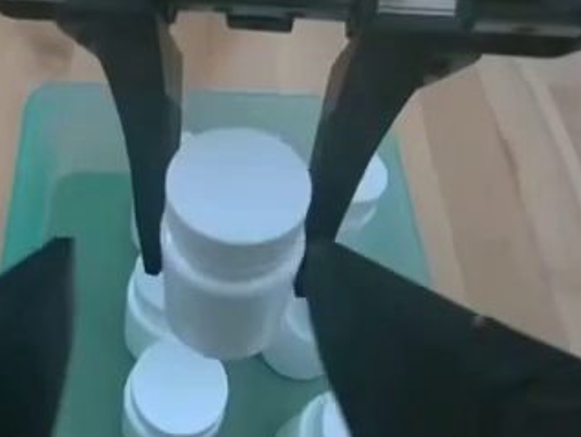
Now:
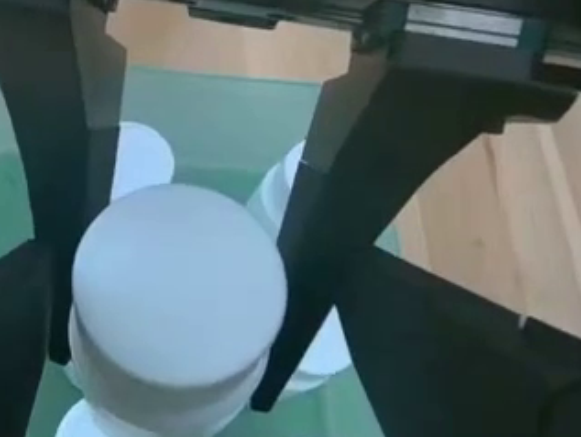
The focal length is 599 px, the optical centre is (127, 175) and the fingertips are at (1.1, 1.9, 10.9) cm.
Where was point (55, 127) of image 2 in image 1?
[145, 97]
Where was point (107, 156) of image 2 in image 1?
[177, 124]
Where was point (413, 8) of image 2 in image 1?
out of view
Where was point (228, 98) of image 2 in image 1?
[266, 110]
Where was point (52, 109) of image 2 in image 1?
[142, 84]
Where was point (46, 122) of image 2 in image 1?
[138, 95]
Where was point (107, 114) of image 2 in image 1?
[175, 92]
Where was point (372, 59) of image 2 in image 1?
[357, 34]
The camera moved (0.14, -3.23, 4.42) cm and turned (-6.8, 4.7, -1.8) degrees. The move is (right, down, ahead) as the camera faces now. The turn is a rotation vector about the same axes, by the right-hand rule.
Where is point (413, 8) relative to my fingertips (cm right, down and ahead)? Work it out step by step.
Match in image 1: out of view, so can't triangulate
Depth by eye ≈ 9.3 cm
Right of the camera = (x − centre x) × depth / focal length = (413 − 127) × 9.3 / 599 = 4.4 cm
Down from the camera = (y − centre y) × depth / focal length = (8 − 175) × 9.3 / 599 = -2.6 cm
From the fingertips = (right, down, depth) − fingertips = (4.4, -2.6, 9.3) − (1.1, 1.9, 10.9) = (3.3, -4.5, -1.6) cm
Would closing now pinch that exact spot? no
